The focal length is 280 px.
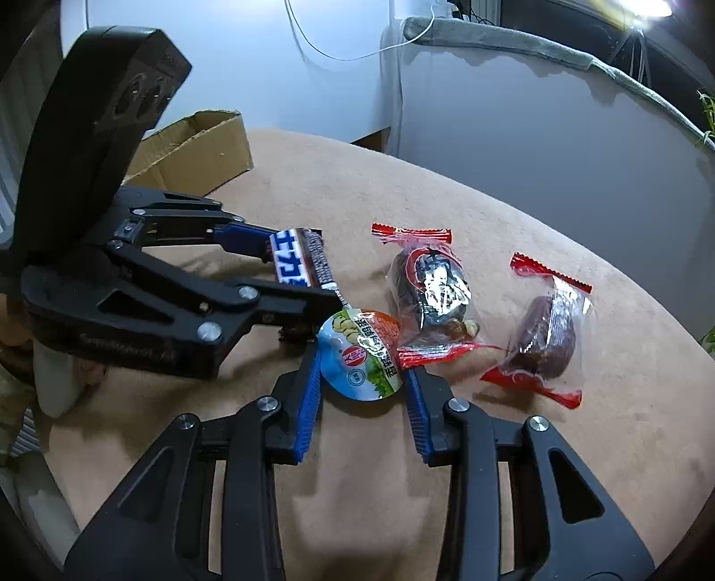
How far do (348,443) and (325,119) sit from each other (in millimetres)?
578

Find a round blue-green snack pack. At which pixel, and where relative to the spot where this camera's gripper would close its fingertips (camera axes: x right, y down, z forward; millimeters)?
(362, 357), offset (0, -6, -20)

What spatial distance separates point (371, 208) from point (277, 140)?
0.20 metres

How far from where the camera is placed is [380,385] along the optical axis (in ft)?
0.35

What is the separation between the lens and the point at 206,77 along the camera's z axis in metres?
0.27

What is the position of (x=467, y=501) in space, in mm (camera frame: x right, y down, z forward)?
(23, 46, 41)

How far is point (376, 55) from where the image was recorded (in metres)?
0.48

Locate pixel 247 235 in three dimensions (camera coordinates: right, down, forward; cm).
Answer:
(-6.6, -2.8, 15.1)

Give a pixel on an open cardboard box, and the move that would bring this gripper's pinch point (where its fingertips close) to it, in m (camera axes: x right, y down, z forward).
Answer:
(196, 148), offset (-0.150, -0.160, 0.069)

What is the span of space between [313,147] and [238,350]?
24.1 centimetres

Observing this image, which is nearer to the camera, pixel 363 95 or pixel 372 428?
pixel 372 428

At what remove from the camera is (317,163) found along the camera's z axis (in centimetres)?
25.6

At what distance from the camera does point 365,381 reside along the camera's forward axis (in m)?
0.11

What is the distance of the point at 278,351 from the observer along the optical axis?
132mm

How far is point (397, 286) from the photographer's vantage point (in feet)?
0.44

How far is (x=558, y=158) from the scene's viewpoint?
41.5 centimetres

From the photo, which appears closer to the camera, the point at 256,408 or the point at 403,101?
the point at 256,408

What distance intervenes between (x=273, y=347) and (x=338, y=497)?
0.08 metres

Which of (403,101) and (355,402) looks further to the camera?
(403,101)
